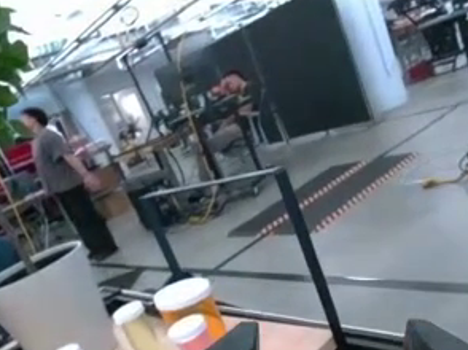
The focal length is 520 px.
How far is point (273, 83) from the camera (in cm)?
411.7
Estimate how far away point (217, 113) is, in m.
4.020
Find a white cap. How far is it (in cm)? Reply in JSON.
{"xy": [188, 291], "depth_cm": 40.7}
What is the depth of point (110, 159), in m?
4.108
